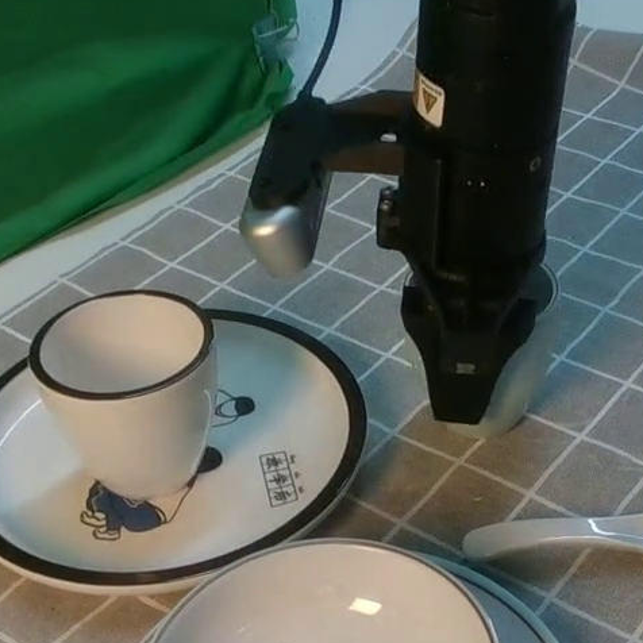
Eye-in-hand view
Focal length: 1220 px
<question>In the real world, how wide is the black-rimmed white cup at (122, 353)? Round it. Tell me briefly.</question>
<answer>The physical width of the black-rimmed white cup at (122, 353) comes out to 7 centimetres.</answer>
